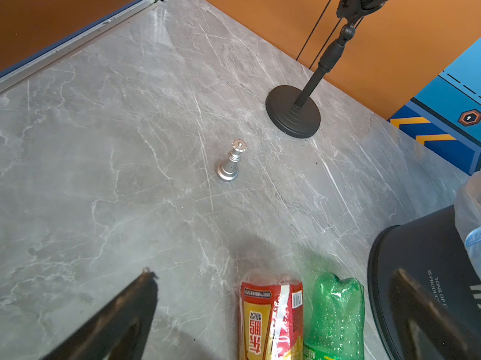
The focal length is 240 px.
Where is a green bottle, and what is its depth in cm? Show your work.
Position in the image: (334, 336)
Opposite edges: (311, 319), (364, 320)
Span in pixels = √((364 - 311)² + (320 - 319)²) = 53 px
Actual span ≈ 5.5 cm
Distance from the camera = focal length × actual span / span in pixels = 240 × 5.5 / 53 = 24.9 cm
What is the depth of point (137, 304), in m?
0.078
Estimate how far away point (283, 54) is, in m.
0.569
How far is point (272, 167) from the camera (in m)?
0.387
